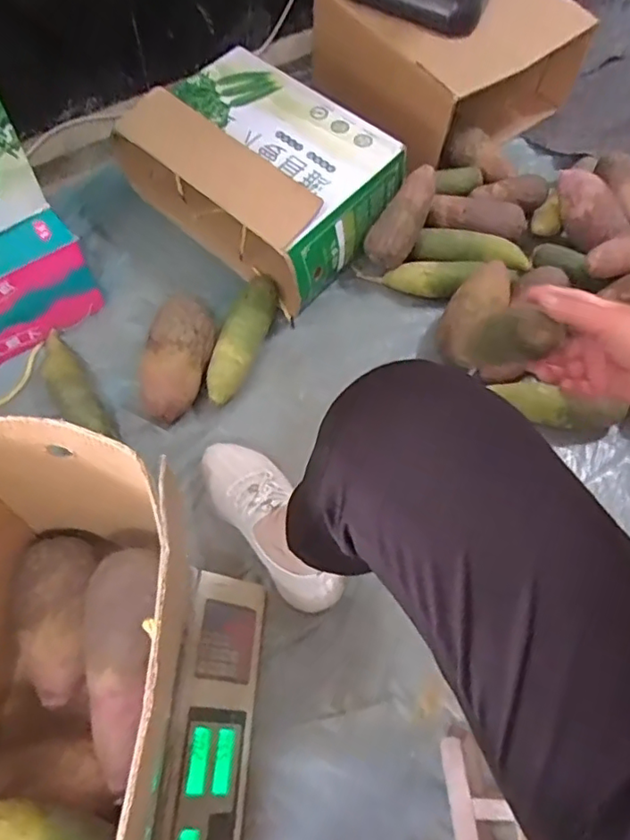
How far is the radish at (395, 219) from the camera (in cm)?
86.9
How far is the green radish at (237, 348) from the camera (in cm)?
81.8
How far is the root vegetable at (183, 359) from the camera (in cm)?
77.6
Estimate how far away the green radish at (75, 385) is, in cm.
76.8
